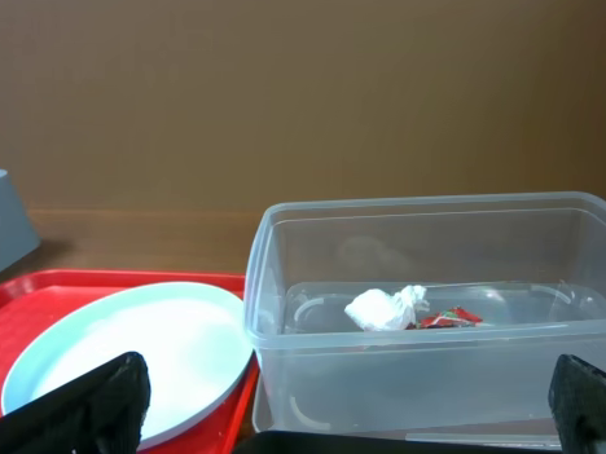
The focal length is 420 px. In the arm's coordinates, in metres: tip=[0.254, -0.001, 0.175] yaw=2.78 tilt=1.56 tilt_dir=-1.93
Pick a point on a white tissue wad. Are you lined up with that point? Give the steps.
White tissue wad: pixel (381, 312)
Spot straight below the gripper: below the image
Offset right in the image ≈ 0.025 m
Offset up in the image ≈ 0.224 m
Image right, in the arm's axes = (cos(yaw), sin(yaw)) = (cos(2.78), sin(2.78)) = (-0.935, 0.354)
Image up, in the arm's axes = (-sin(yaw), cos(yaw)) = (-0.354, -0.935)
Move = offset right × image right + offset up × image up = 0.025 × (-0.935, 0.354) + 0.224 × (-0.354, -0.935) = (-0.103, -0.201) m
New position = tip + move = (0.254, -0.001) + (-0.103, -0.201) = (0.151, -0.202) m
Length of the move = √((-0.103)² + (-0.201)²) = 0.226 m
Lined up (within 0.02 m)? 0.226 ≥ 0.02, so no
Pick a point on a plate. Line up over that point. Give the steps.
Plate: pixel (170, 320)
Spot straight below the gripper: below the image
Offset right in the image ≈ -0.169 m
Offset up in the image ≈ 0.241 m
Image right, in the arm's axes = (cos(yaw), sin(yaw)) = (cos(2.78), sin(2.78)) = (-0.935, 0.354)
Image up, in the arm's axes = (-sin(yaw), cos(yaw)) = (-0.354, -0.935)
Move = offset right × image right + offset up × image up = -0.169 × (-0.935, 0.354) + 0.241 × (-0.354, -0.935) = (0.073, -0.285) m
New position = tip + move = (0.254, -0.001) + (0.073, -0.285) = (0.327, -0.286) m
Length of the move = √(0.073² + (-0.285)²) = 0.294 m
Lined up to begin with (within 0.02 m)? 0.294 ≥ 0.02, so no
